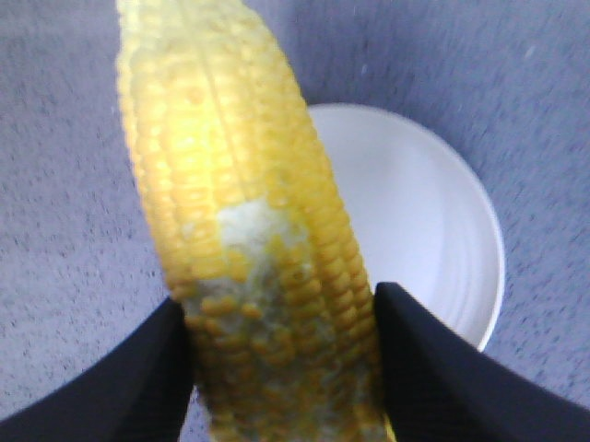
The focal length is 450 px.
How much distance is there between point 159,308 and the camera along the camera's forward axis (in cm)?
10.3

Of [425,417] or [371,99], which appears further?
[371,99]

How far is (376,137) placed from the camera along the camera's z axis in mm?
289

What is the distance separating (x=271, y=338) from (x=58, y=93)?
1.127 feet

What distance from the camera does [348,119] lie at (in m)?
0.289

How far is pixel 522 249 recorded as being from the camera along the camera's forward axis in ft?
0.902

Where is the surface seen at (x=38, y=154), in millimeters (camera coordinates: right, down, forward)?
(-191, -38, 358)

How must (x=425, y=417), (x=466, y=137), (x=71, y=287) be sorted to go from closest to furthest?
(x=425, y=417) → (x=466, y=137) → (x=71, y=287)

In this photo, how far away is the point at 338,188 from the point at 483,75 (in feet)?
0.399

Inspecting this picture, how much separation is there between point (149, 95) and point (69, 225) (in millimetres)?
283

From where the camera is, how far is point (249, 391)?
0.098 m

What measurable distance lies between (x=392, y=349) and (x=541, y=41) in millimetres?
279

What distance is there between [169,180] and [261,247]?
2.3 centimetres

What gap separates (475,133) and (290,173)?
0.237 meters

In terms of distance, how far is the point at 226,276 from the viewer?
0.093 m

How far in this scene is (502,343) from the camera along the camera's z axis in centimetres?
26.5

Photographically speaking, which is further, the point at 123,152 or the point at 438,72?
the point at 123,152

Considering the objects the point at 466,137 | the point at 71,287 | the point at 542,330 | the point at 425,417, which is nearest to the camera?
the point at 425,417

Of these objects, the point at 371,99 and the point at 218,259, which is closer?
the point at 218,259

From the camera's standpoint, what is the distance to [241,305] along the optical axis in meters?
0.094

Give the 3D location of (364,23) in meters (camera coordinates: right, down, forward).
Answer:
(0.058, -0.128, 0.323)

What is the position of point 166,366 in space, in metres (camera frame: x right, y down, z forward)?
(-0.023, 0.032, 0.090)

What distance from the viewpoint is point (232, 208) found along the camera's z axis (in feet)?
0.301
